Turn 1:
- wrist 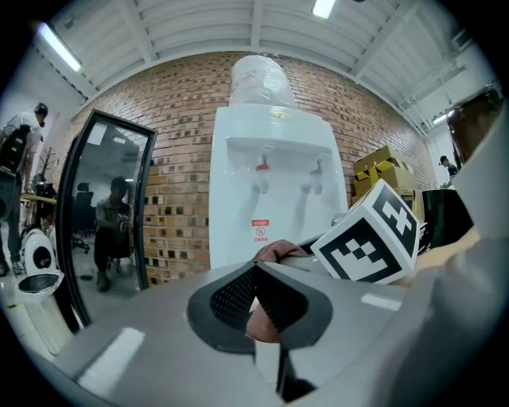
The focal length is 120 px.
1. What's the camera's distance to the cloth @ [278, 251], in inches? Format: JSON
{"result_in": 7.7}
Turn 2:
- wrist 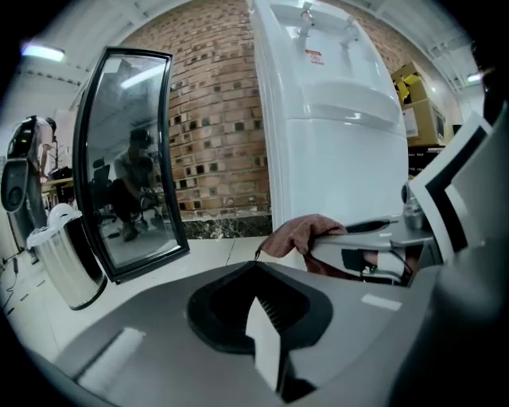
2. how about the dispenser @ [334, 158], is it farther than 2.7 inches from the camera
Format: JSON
{"result": true}
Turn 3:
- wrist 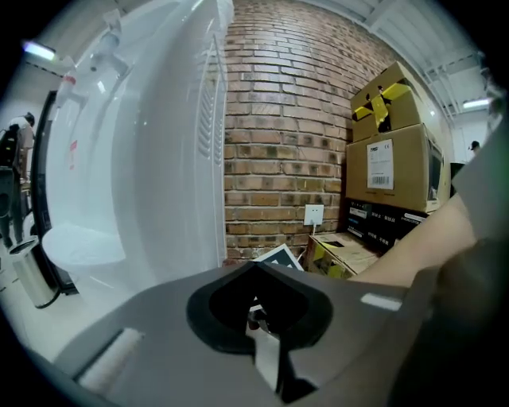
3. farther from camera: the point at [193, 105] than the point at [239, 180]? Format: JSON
{"result": false}
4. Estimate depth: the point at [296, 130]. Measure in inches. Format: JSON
{"result_in": 16.8}
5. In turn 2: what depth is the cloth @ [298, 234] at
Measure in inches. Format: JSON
{"result_in": 4.9}
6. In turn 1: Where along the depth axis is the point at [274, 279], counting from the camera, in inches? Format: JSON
{"result_in": 3.0}
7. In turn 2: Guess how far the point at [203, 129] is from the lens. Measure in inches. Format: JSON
{"result_in": 20.5}
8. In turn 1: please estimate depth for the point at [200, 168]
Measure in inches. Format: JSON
{"result_in": 24.4}
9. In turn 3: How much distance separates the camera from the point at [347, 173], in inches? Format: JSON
{"result_in": 16.5}
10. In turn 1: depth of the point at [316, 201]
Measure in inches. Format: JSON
{"result_in": 10.1}
